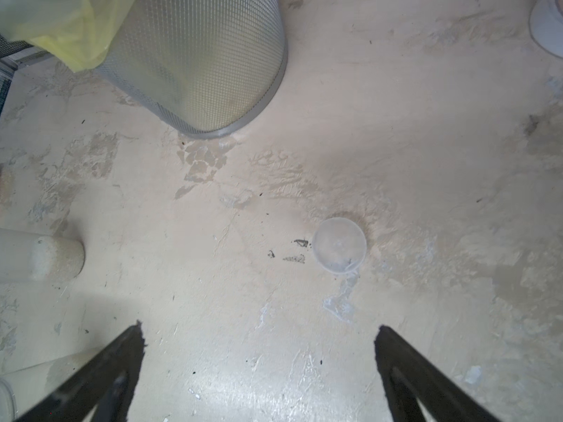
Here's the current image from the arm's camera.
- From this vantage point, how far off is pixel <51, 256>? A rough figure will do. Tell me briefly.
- Roughly 307 millimetres from the viewpoint.
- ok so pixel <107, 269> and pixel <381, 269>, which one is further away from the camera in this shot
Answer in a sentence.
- Pixel <107, 269> is further away.
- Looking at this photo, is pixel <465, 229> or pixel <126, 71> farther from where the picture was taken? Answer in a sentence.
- Pixel <465, 229> is further away.
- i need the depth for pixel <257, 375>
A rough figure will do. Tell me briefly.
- Roughly 255 millimetres.
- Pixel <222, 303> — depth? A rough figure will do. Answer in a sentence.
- That's 282 millimetres.
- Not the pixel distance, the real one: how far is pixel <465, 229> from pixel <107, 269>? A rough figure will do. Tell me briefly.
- About 452 millimetres, straight-line.
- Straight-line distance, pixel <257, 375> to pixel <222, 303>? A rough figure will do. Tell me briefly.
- 81 millimetres
